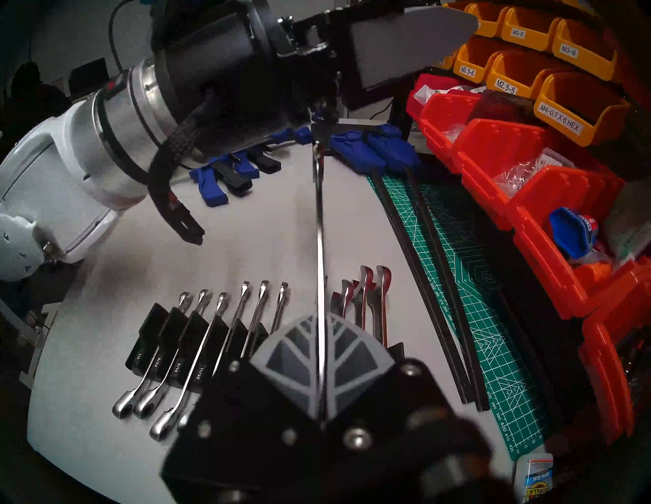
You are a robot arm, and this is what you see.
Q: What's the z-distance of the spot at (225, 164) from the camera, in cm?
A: 37.9 centimeters
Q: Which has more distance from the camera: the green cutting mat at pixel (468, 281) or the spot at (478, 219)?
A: The spot at (478, 219)
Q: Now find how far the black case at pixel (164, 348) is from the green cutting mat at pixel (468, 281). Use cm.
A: 31.4 centimeters
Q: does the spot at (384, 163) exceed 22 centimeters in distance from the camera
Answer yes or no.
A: Yes
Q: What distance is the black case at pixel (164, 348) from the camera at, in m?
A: 0.179 meters
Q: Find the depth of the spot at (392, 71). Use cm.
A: 9.1 centimeters
